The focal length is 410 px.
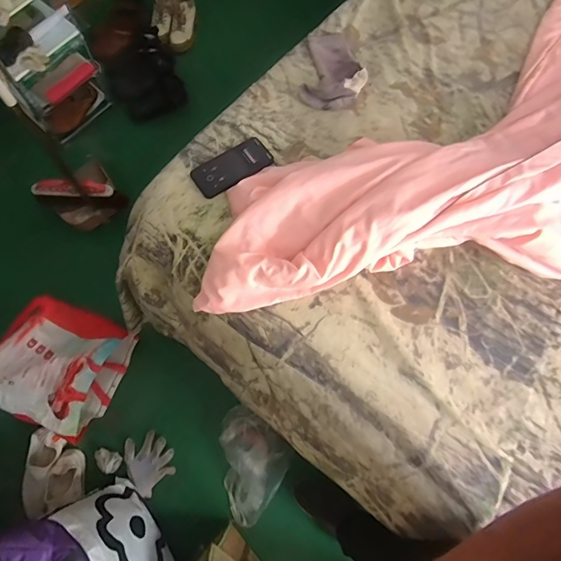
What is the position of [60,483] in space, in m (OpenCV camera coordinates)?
(-0.674, 0.612, 1.225)

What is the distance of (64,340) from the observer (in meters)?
1.335

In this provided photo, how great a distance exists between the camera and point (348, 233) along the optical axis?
670 mm

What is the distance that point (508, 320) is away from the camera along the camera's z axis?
30.09 inches

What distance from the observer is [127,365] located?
54.30 inches

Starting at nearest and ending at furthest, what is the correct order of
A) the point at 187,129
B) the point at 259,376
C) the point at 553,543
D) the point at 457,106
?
the point at 553,543, the point at 259,376, the point at 457,106, the point at 187,129

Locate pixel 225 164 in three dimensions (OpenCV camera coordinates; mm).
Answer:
(-113, -237, 798)

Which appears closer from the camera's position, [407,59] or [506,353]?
[506,353]

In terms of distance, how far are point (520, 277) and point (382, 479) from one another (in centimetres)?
44.3

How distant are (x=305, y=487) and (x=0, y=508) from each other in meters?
1.134

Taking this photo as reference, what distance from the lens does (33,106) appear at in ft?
4.522

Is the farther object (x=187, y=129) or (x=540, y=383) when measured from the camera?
(x=187, y=129)

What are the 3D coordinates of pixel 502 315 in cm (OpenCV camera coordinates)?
(39.0, 5.8, 76.7)

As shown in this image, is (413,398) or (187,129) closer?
(413,398)

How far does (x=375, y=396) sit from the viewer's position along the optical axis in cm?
71.4

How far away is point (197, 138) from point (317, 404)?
0.590 metres

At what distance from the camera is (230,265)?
2.279 ft

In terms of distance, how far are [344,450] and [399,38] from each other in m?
0.912

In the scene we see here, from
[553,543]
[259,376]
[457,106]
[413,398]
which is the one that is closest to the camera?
[553,543]

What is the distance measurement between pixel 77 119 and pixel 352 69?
126.1 cm

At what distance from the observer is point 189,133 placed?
179.5 cm

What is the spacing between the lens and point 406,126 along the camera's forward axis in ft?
2.810

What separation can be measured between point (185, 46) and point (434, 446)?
1.923 meters
